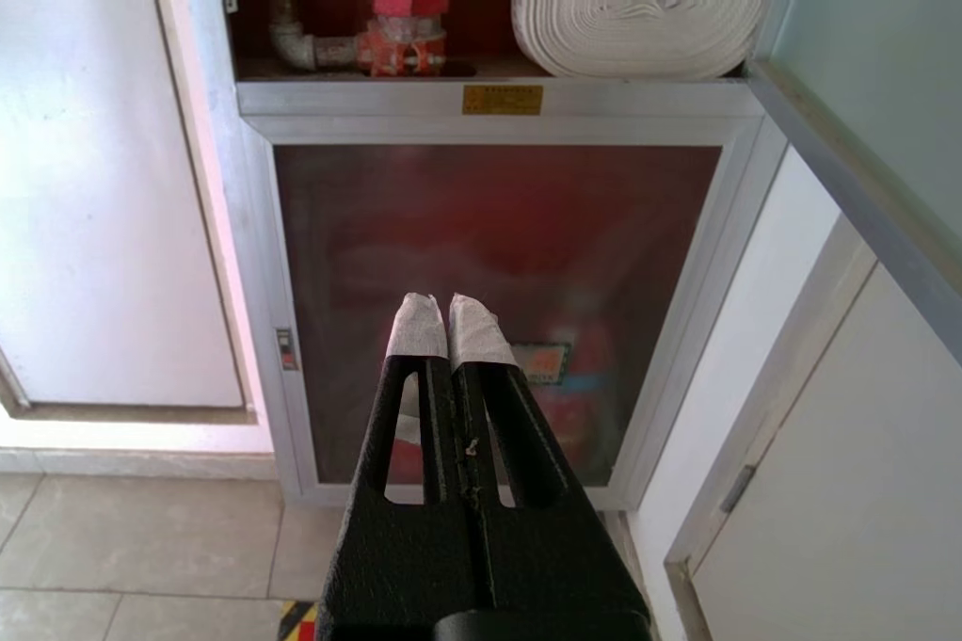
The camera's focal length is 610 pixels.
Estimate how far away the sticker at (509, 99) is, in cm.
69.6
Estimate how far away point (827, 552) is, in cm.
66.6
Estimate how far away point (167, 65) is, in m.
0.892
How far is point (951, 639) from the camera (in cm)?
51.0
